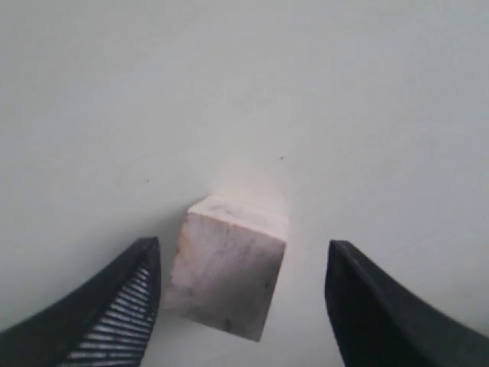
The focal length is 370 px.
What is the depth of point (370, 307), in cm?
8.5
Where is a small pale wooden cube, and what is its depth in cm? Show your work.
Pixel: (231, 245)
Opposite edges: (177, 252), (276, 280)
Apparent size = √((276 − 177)² + (280 − 252)²) = 103 px
Physical size ≈ 3.5 cm
Distance from the camera = focal length × physical size ÷ apparent size = 370 × 3.5 ÷ 103 = 12.6 cm
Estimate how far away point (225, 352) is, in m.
0.181
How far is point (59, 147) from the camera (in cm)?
18.6
